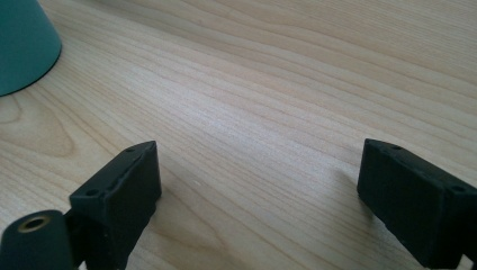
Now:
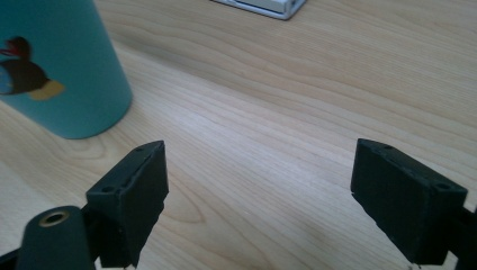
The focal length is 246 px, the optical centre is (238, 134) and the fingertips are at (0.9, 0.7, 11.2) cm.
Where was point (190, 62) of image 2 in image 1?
[137, 8]
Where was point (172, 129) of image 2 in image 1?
[110, 86]
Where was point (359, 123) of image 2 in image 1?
[335, 76]
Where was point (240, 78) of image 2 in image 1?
[197, 26]
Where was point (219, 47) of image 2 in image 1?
out of view
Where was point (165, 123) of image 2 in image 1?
[102, 79]
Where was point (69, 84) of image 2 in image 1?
out of view
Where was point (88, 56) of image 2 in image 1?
out of view
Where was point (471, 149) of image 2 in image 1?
[458, 103]
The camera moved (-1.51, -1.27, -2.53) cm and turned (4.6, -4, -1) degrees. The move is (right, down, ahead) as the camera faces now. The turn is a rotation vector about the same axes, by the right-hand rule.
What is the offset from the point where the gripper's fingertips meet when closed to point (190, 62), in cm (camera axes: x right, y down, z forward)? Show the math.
In image 1: (137, 8)
Lens distortion: small
Corrected for the turn = (137, 8) rotated by (-4.6, 4, 1) degrees = (162, 33)
Disparity in y = 33 - 62 = -29 px
Pixels from centre = 33 - 134 = -101 px
Depth = (focal length × move down - pixels from centre × move ahead) / disparity = (246 × (-1.27) - (-101) × (-2.53)) / (-29) = (-312.42 - 255.53) / (-29) = -567.95 / (-29) = 19.6 cm
Right of the camera = (x - centre x) × depth / focal length = (190 - 238) × 19.6 / 246 = -3.8 cm
Down from the camera = (y - centre y) × depth / focal length = (62 - 134) × 19.6 / 246 = -5.7 cm
From the fingertips = (right, down, depth) - fingertips = (-3.8, -5.7, 19.6) - (0.9, 0.7, 11.2) = (-4.7, -6.4, 8.4) cm
Between the fingers? no
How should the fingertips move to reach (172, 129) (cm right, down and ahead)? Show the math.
In image 1: (110, 86)
Lens distortion: small
Corrected for the turn = (110, 86) rotated by (-4.6, 4, 1) degrees = (133, 105)
Disparity in x = 133 - 172 = -39 px
Pixels from centre = 133 - 238 = -105 px
Depth = (focal length × move right - pixels from centre × move ahead) / disparity = (246 × (-1.51) - (-105) × (-2.53)) / (-39) = (-371.46 - 265.65) / (-39) = -637.11 / (-39) = 16.3 cm
Right of the camera = (x - centre x) × depth / focal length = (172 - 238) × 16.3 / 246 = -4.4 cm
Down from the camera = (y - centre y) × depth / focal length = (129 - 134) × 16.3 / 246 = -0.3 cm
From the fingertips = (right, down, depth) - fingertips = (-4.4, -0.3, 16.3) - (0.9, 0.7, 11.2) = (-5.3, -1.0, 5.1) cm
Between the fingers? no
